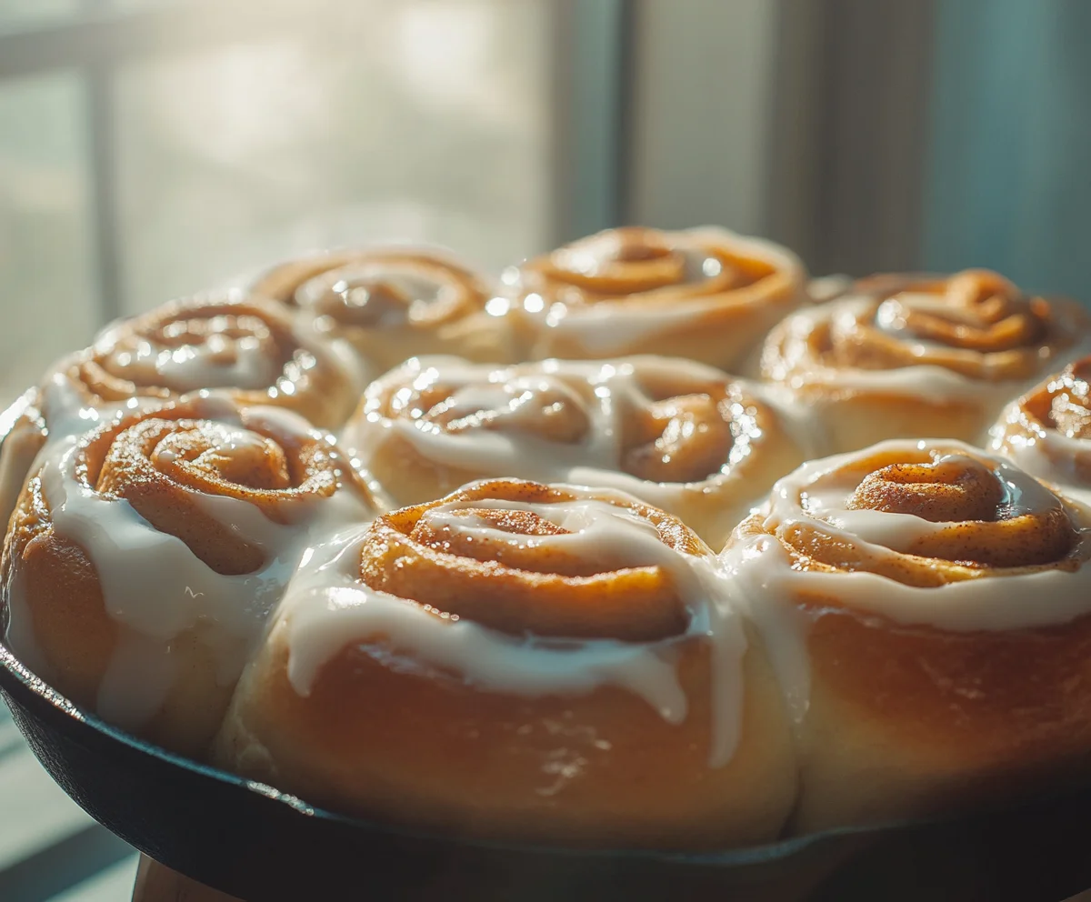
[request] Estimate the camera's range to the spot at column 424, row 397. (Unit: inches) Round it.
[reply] Depth: 15 inches.
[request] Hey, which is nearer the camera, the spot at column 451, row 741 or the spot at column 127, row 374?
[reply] The spot at column 451, row 741, by the look of it.
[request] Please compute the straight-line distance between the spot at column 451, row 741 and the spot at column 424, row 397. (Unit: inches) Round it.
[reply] About 4 inches apart.
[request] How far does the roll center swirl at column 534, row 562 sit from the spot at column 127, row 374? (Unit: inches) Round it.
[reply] About 5 inches, straight-line.
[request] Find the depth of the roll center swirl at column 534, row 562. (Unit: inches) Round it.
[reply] 12 inches, roughly.
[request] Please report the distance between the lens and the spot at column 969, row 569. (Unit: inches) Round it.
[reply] Estimated at 12 inches.
